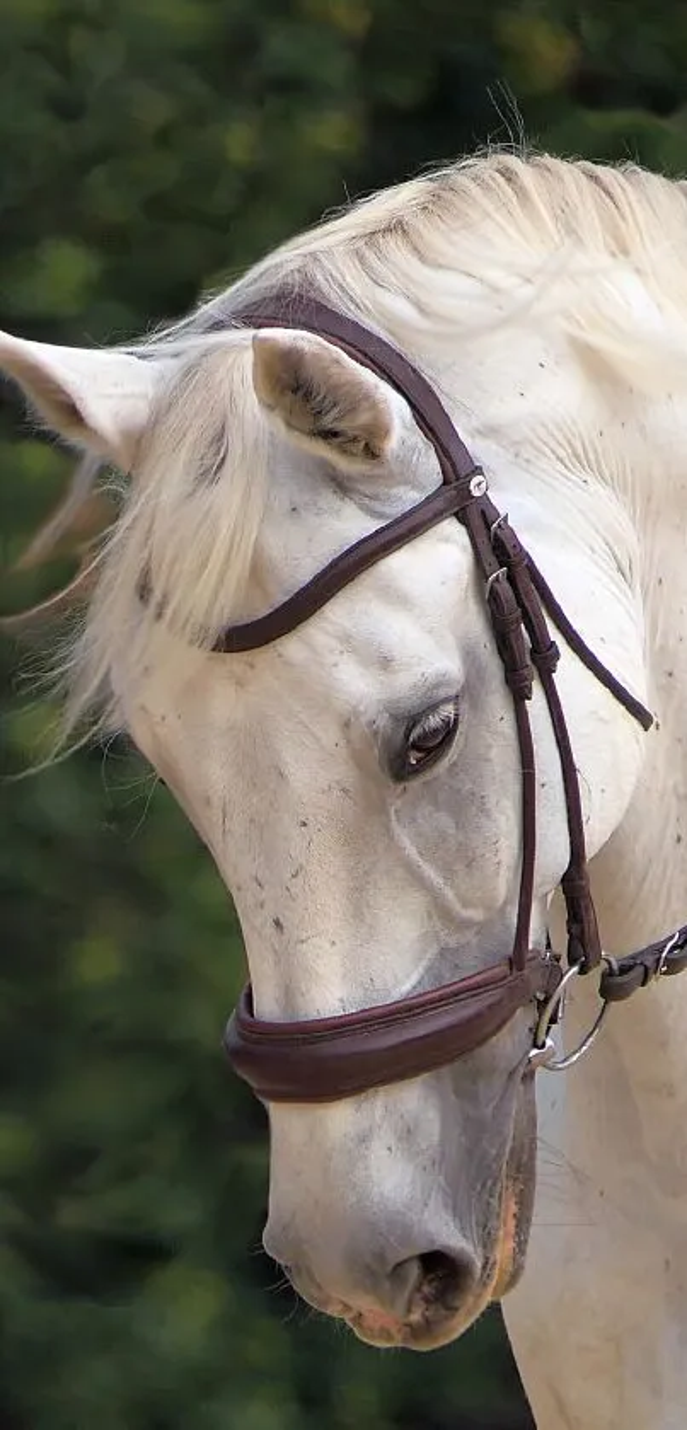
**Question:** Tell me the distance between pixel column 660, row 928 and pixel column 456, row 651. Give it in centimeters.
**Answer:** Roughly 30.7 cm.

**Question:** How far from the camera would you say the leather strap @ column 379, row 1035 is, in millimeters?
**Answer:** Around 1657 mm.

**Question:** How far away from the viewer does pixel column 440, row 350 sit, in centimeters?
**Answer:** Roughly 177.7 cm.

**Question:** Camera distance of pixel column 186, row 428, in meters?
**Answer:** Close to 1.703 m.

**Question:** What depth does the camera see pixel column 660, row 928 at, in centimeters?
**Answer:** Roughly 189.4 cm.

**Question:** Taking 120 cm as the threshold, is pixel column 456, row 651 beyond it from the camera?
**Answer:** Yes.

